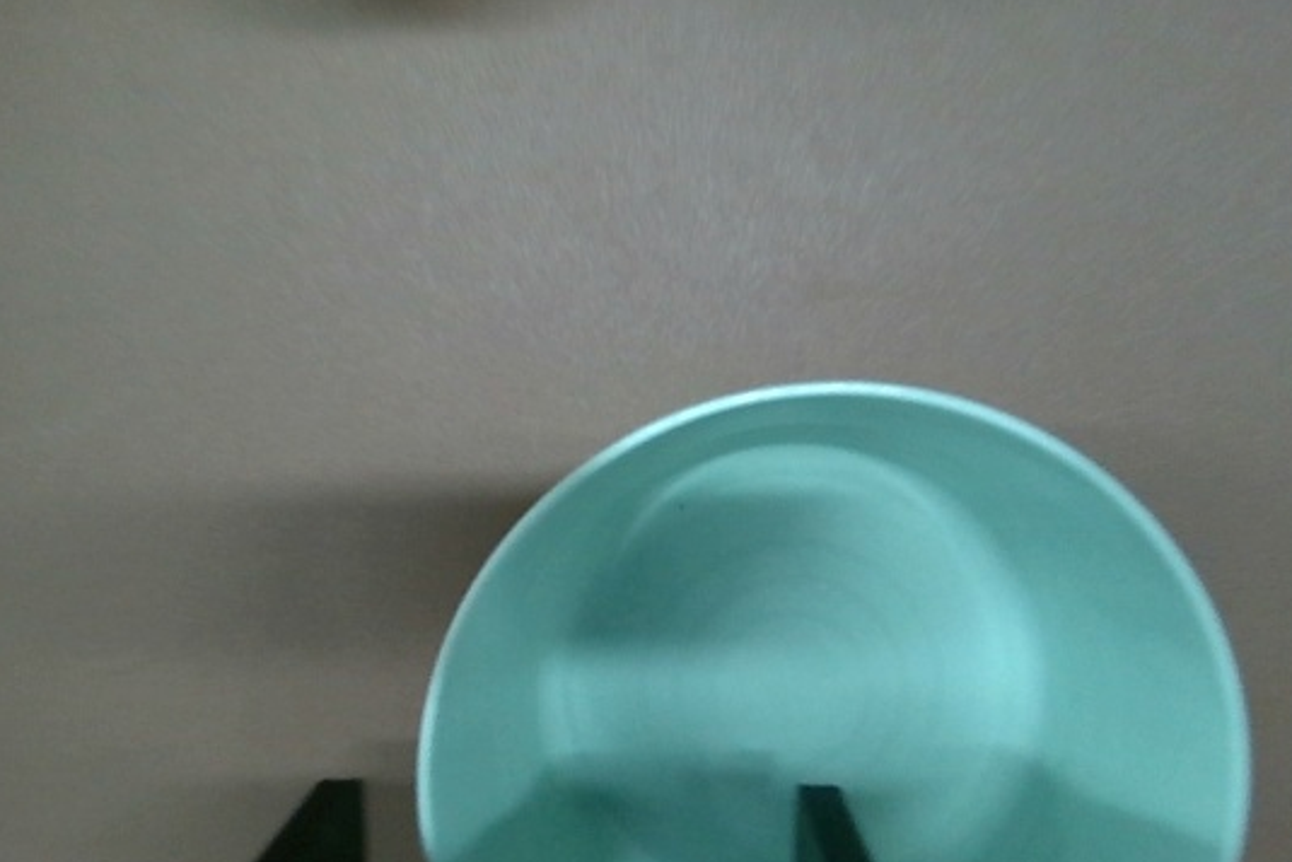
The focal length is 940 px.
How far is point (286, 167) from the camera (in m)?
0.165
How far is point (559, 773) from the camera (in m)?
0.167
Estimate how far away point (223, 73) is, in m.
0.163
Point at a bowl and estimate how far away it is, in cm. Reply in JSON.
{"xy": [839, 672], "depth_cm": 16.8}
